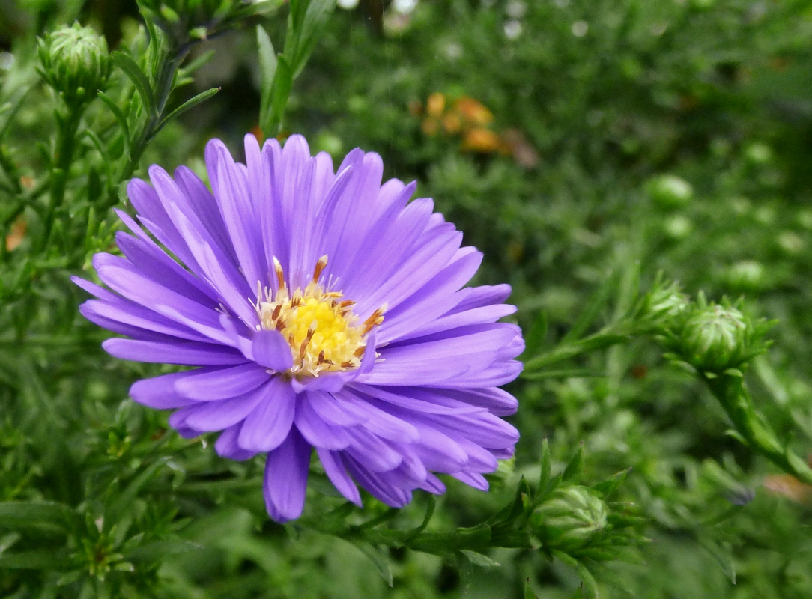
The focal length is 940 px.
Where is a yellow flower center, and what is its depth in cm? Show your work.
Position in the image: (317, 326)
Endpoints: (264, 290), (360, 358)
Apparent size = √((360 - 264)² + (358 - 290)²) = 118 px
Actual size ≈ 1.1 cm
Depth = focal length × actual size / apparent size = 940 × 1.1 / 118 = 8.8 cm
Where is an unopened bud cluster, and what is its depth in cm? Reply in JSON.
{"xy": [715, 337], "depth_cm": 8.9}
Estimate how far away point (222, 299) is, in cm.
7.5
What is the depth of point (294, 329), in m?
0.09
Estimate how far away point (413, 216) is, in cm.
8.0
